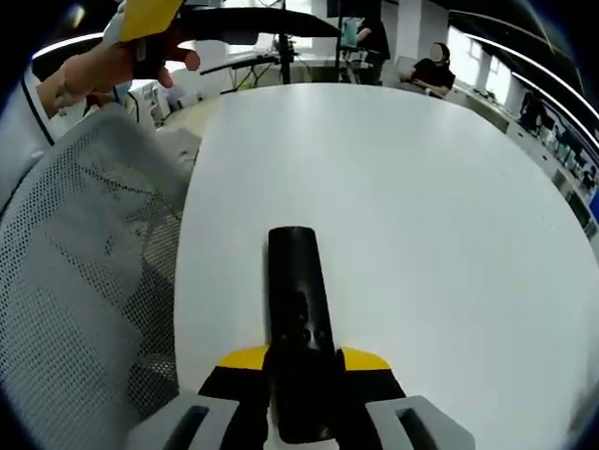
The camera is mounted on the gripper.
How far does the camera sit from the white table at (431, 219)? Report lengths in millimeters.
about 191 mm
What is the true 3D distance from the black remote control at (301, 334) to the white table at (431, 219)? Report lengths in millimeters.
about 176 mm
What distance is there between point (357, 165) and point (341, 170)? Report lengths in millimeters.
about 26 mm
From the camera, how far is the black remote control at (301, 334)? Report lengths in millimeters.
about 103 mm
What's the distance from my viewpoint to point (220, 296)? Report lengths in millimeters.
about 146 mm
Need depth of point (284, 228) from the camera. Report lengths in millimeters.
about 144 mm
